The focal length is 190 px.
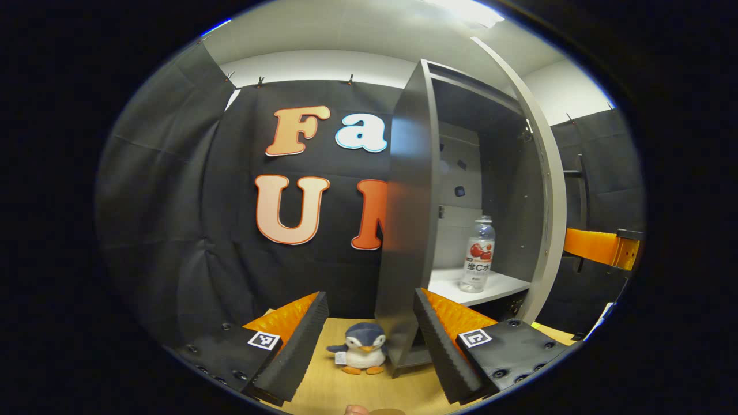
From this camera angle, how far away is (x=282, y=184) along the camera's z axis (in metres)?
0.73

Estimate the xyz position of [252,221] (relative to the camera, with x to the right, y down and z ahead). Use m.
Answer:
(-0.520, 0.050, 0.718)

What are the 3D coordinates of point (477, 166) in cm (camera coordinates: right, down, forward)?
(45.9, -21.4, 65.6)

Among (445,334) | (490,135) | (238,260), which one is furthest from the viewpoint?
(238,260)

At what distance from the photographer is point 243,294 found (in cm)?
66.7

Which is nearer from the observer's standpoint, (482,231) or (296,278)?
(482,231)

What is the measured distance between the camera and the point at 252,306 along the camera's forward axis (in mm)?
684

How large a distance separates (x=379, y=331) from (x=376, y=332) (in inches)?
0.51

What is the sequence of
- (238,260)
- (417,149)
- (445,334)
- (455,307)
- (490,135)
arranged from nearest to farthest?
(445,334), (455,307), (417,149), (490,135), (238,260)

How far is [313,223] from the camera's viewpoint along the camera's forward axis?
2.423 ft

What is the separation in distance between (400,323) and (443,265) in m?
0.37

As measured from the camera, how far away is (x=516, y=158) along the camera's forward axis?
425 millimetres

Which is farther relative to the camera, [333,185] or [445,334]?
[333,185]

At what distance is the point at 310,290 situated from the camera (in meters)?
0.72

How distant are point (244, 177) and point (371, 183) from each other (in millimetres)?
607

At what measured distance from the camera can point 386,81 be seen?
0.85 metres

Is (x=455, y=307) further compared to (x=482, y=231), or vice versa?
(x=482, y=231)

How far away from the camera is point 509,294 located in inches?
12.52

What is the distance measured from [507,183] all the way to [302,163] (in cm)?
81.6

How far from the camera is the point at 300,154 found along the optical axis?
75.4 cm

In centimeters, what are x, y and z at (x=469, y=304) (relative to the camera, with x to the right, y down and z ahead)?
(22.5, 23.3, 31.4)

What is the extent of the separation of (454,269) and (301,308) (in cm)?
60.9

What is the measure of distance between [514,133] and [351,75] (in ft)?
3.05
